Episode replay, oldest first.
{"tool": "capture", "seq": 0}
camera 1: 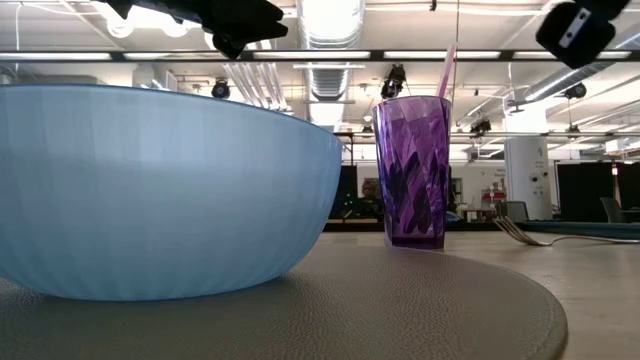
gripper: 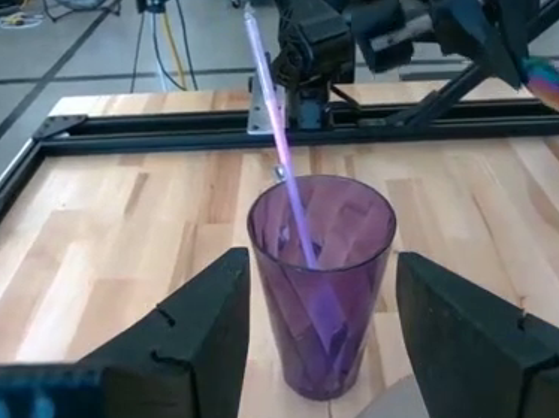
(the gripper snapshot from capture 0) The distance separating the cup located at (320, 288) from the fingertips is 0.168 m.
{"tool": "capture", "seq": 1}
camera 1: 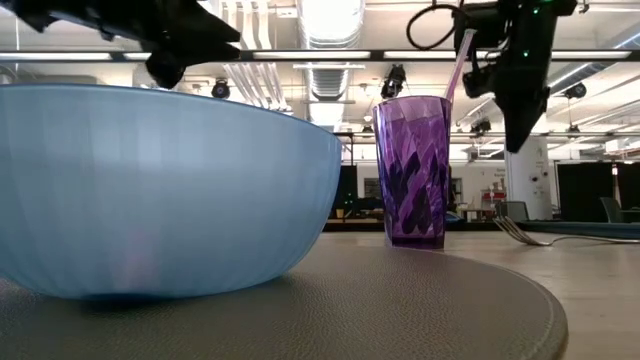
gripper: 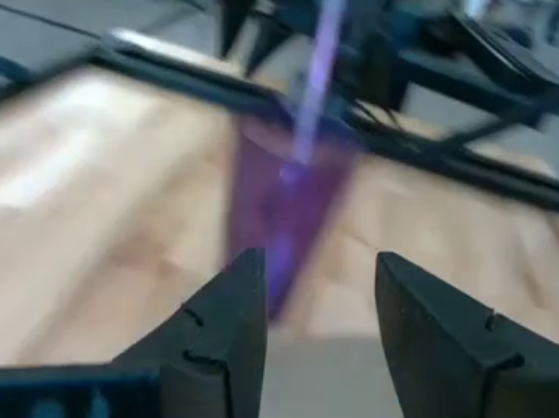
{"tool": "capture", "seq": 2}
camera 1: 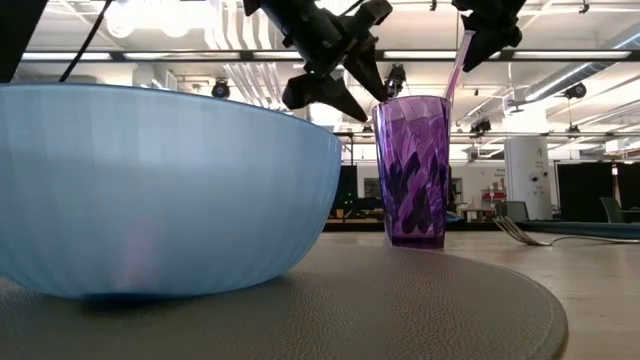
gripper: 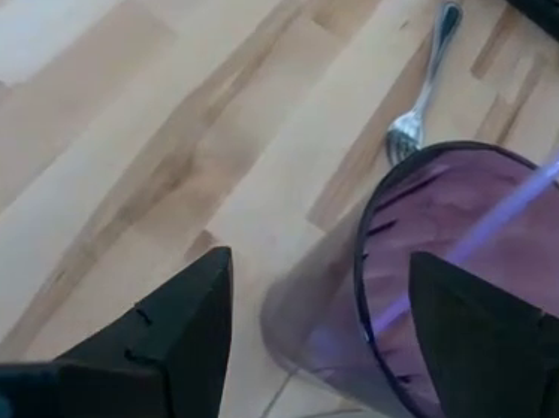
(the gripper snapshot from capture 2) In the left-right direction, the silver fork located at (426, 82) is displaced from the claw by 0.095 m to the right.
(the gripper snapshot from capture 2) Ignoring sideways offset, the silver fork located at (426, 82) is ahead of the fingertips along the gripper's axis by 0.268 m.
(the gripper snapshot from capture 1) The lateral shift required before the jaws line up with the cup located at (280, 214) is 0.013 m to the left.
